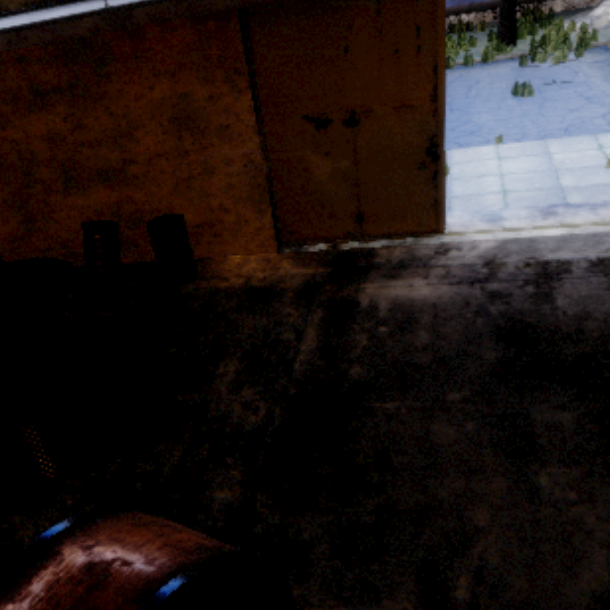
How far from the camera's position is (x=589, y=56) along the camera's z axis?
2151 cm

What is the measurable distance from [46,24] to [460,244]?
643cm

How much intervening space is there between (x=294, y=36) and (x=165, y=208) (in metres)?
3.36

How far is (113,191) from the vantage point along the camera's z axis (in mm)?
11050

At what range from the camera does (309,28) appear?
9648 millimetres

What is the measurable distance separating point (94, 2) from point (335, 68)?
3.40 metres

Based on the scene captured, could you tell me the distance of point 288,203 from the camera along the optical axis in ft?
35.9

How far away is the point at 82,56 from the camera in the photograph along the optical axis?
33.0 feet

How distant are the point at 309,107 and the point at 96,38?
10.9 feet

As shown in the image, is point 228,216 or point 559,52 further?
point 559,52

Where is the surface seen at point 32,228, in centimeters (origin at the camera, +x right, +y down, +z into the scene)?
(-506, -136, 1170)

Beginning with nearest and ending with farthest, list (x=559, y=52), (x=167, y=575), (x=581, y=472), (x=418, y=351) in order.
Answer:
(x=167, y=575), (x=581, y=472), (x=418, y=351), (x=559, y=52)

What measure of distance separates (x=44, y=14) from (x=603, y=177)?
10057 millimetres

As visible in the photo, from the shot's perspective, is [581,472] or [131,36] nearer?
[581,472]

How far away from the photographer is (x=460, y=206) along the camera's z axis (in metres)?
12.7

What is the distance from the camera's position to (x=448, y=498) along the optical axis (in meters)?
5.72

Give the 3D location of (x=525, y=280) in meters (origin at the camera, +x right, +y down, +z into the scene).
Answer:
(2.98, -0.27, 9.06)

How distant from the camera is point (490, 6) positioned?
90.7ft

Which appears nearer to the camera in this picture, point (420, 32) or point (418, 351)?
point (418, 351)

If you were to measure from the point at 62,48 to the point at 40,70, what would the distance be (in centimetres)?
54

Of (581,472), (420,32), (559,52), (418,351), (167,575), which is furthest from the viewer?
(559,52)

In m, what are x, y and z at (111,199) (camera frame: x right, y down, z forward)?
(-3.37, -1.77, 11.13)

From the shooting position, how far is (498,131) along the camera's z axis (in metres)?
16.4
